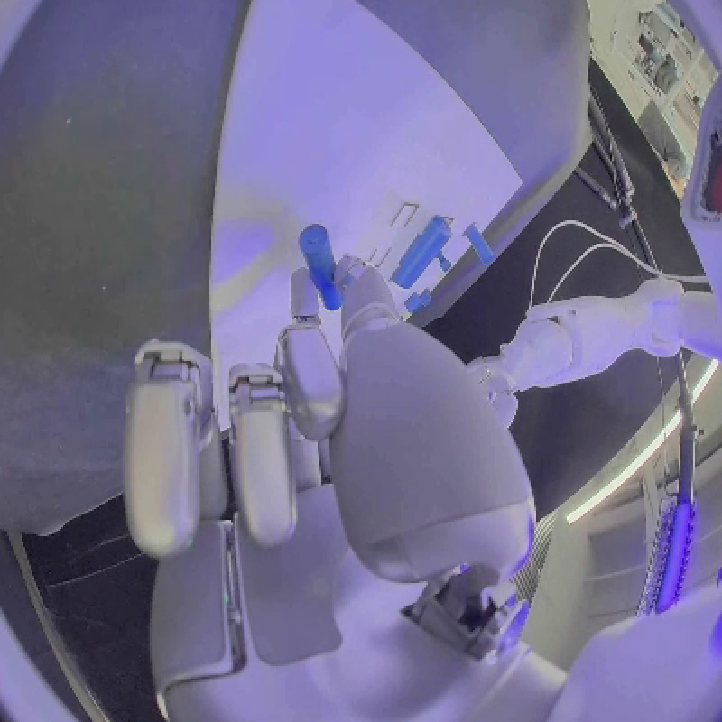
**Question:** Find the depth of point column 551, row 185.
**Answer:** The depth is 41.0 centimetres.

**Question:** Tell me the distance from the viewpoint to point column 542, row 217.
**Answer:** Roughly 56.6 centimetres from the viewpoint.

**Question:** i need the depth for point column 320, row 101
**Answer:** Somewhere near 7.6 centimetres.

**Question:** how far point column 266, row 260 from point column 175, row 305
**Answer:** ~5.8 centimetres

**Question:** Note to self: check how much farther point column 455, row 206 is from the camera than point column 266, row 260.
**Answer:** My estimate is 8.3 centimetres.

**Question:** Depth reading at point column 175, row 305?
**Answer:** Approximately 11.4 centimetres.

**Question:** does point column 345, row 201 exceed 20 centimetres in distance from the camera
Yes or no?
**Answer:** No

